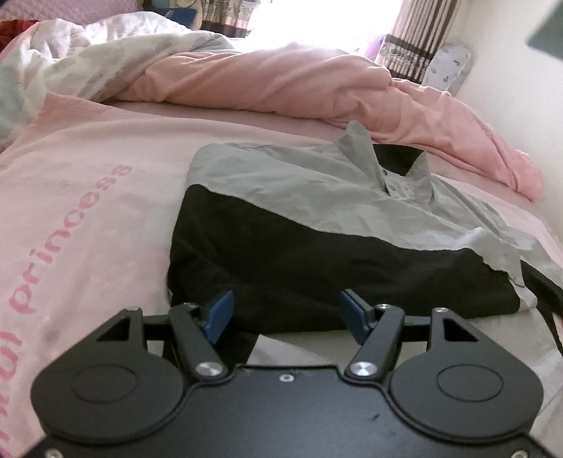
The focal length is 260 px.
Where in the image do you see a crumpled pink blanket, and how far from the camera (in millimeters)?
(317, 88), 492 millimeters

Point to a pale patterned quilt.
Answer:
[70,60]

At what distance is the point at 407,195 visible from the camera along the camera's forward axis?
0.354 metres

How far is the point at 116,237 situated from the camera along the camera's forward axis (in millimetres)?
200

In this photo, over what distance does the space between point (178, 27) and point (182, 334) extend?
159.7cm

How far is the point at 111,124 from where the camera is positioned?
32.2 cm

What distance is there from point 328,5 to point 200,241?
3.090m

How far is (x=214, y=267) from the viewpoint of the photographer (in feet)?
0.588

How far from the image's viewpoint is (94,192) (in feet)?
0.748

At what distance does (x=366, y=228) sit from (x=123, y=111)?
0.444 m

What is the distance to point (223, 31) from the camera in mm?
1564

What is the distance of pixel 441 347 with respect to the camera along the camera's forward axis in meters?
0.060

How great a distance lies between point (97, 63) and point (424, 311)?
2.047 feet

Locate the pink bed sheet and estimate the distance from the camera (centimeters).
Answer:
(92, 218), 20.5 centimeters

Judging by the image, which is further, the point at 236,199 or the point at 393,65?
the point at 393,65

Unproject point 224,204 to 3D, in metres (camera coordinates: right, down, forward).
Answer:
(-0.054, -0.019, 0.224)

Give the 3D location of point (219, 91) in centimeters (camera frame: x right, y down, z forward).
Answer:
(-13.1, -26.2, 44.7)

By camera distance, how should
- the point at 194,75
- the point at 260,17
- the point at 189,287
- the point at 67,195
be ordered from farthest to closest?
the point at 260,17, the point at 194,75, the point at 67,195, the point at 189,287

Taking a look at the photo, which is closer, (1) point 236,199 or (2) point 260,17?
(1) point 236,199

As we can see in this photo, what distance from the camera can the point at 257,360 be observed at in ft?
0.466
